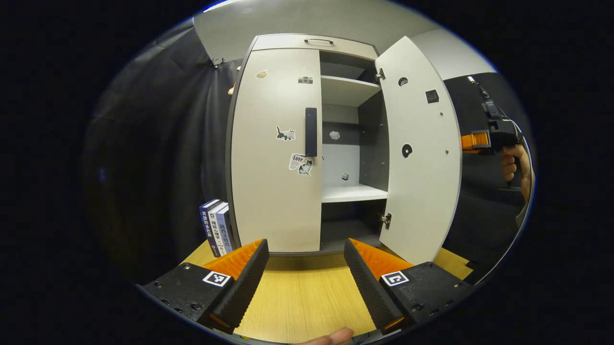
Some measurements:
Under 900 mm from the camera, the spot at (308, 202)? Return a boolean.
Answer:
True
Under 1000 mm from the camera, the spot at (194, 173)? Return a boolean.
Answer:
True
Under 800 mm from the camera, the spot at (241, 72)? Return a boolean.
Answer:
True
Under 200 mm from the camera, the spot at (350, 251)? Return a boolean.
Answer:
True
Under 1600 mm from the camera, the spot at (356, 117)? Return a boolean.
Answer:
True
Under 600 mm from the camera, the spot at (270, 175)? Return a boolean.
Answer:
True
